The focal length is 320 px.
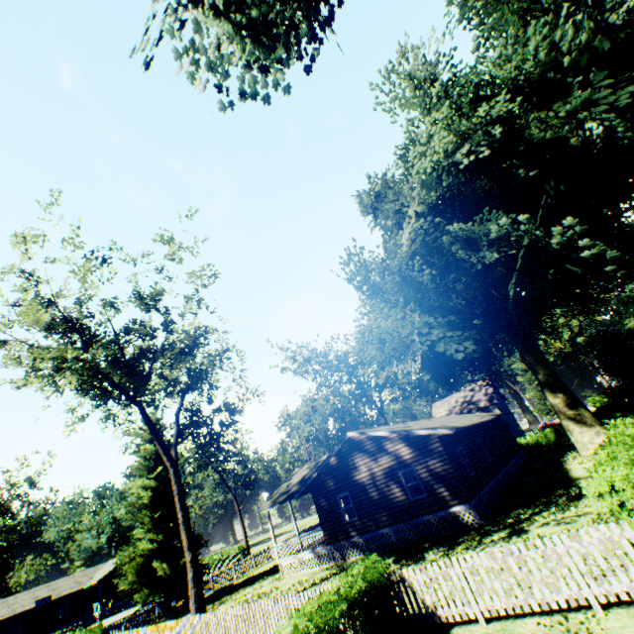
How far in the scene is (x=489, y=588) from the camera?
770cm

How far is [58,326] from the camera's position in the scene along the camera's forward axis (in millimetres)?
18547

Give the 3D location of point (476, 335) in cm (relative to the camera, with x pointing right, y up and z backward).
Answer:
(1042, -119, -2066)

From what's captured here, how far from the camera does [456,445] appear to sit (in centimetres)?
1938

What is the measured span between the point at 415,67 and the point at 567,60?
315 inches

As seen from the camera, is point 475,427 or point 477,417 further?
point 477,417

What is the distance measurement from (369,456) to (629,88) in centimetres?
2280

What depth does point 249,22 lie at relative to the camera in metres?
6.00

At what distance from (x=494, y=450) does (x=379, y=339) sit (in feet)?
40.2

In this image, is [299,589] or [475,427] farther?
[475,427]

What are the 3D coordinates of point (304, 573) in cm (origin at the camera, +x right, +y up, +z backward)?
(-83, -1723, -2133)

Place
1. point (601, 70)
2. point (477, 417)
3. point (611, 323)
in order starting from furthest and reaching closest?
1. point (611, 323)
2. point (477, 417)
3. point (601, 70)

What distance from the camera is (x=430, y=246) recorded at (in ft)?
60.5

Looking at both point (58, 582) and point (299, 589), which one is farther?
point (58, 582)

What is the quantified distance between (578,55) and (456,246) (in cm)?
1008

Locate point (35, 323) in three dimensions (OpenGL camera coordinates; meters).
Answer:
(-16.02, -0.37, -18.02)

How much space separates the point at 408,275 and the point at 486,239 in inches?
167

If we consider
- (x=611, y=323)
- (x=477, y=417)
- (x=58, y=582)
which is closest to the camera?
(x=477, y=417)

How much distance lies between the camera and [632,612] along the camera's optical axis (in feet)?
20.2

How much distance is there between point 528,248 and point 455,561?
14748mm

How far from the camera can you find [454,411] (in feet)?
180

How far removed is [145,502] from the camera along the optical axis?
1089 inches

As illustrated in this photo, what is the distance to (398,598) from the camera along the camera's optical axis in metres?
8.86
